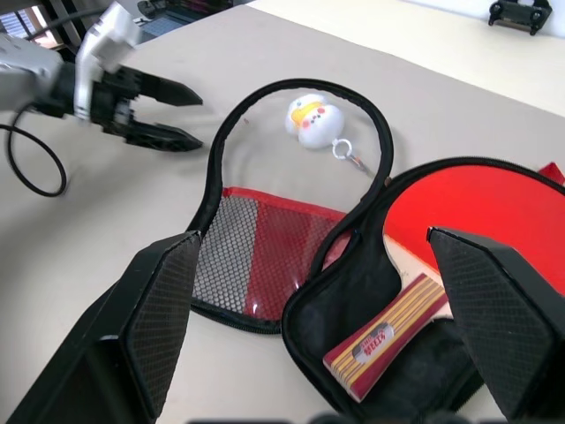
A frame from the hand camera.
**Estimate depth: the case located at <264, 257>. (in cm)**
28.3

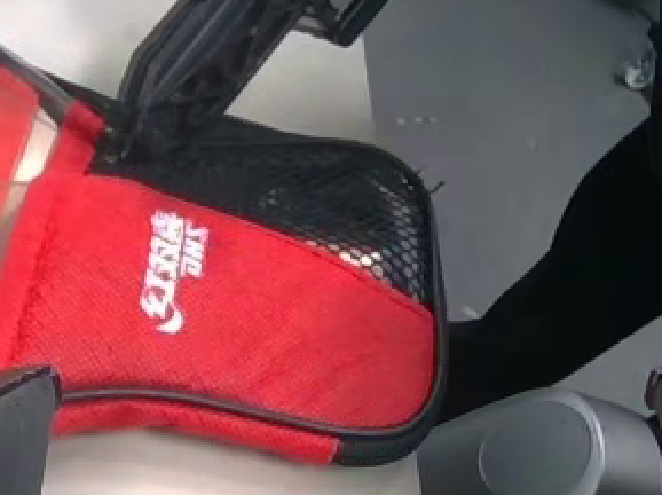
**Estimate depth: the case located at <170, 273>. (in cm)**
25.3

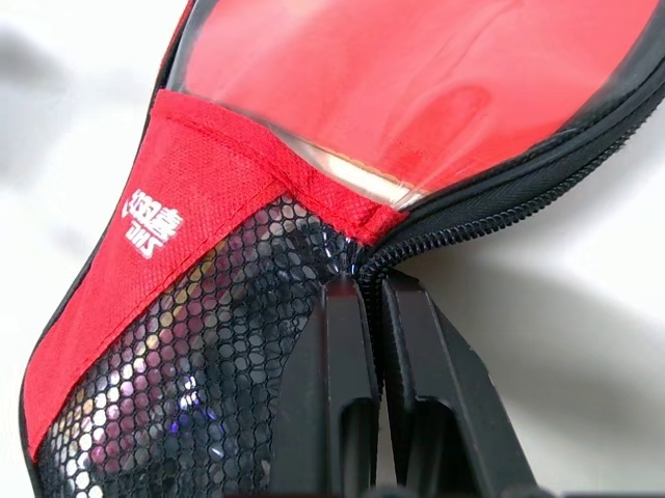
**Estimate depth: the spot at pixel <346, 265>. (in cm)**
9.5

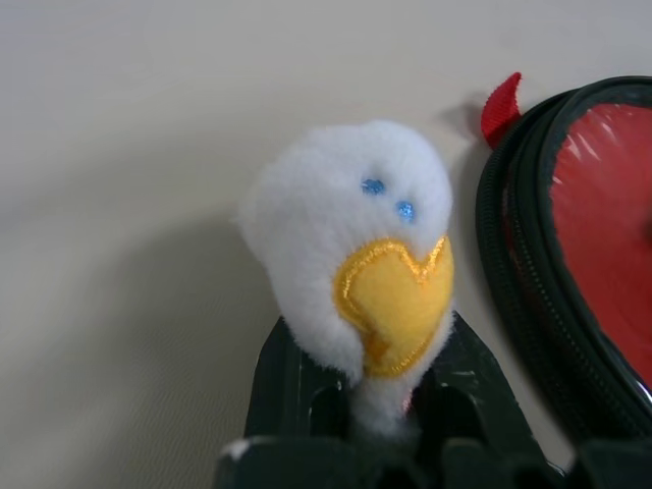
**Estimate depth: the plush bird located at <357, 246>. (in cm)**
6.3

